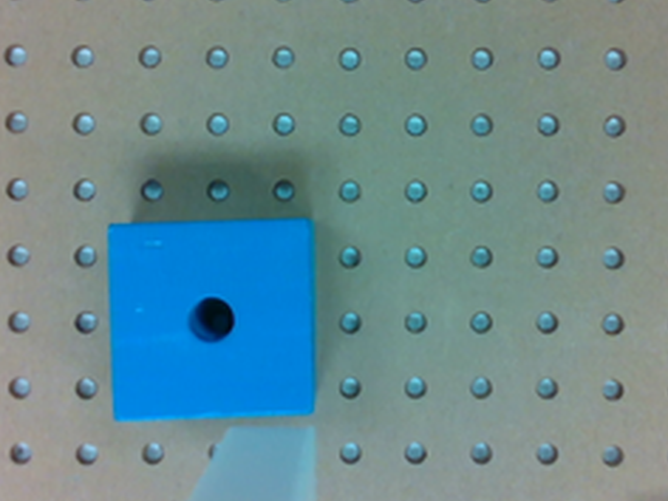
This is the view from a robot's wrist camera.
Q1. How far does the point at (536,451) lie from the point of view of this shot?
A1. 33.4 centimeters.

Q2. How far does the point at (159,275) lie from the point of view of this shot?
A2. 30.6 centimeters.

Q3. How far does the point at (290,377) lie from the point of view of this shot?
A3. 30.9 centimeters.

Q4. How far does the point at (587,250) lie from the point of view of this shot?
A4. 32.9 centimeters.

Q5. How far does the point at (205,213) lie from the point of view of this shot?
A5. 33.2 centimeters.

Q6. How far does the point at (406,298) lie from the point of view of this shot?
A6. 33.2 centimeters.

